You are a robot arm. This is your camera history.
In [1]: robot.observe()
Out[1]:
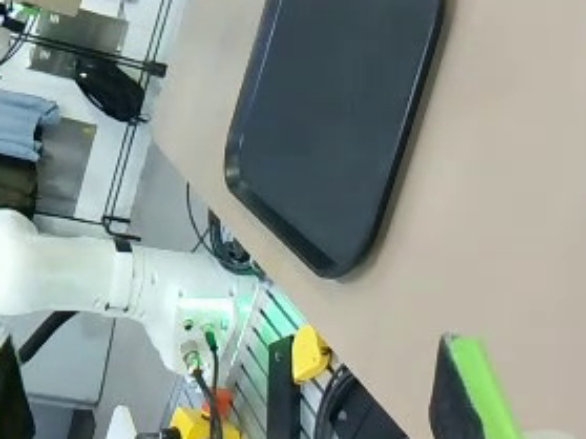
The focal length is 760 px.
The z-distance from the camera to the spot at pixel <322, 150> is 65.5 centimetres.
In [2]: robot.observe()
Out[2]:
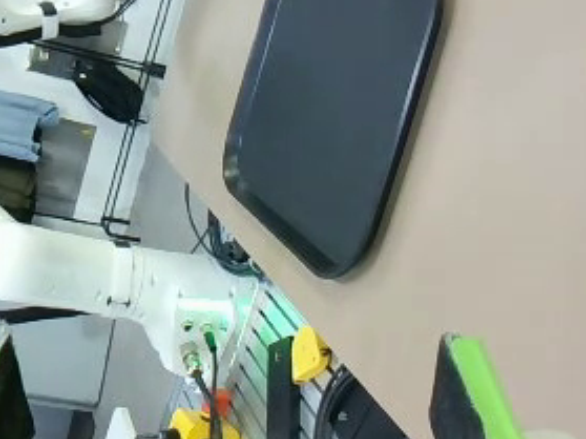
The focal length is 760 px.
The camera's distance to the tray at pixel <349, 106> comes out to 62.0 centimetres.
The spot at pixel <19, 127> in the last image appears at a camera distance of 404.4 centimetres.
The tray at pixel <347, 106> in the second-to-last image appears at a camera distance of 62.6 centimetres.
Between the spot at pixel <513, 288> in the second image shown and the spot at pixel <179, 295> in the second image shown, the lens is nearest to the spot at pixel <513, 288> in the second image shown.
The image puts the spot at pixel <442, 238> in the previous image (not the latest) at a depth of 48.8 centimetres.
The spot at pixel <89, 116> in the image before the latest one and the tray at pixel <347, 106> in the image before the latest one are 397.3 centimetres apart.
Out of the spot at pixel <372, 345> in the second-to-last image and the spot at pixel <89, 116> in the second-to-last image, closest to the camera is the spot at pixel <372, 345> in the second-to-last image.
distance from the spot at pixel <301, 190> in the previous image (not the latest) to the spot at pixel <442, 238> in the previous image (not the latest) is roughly 21.0 centimetres
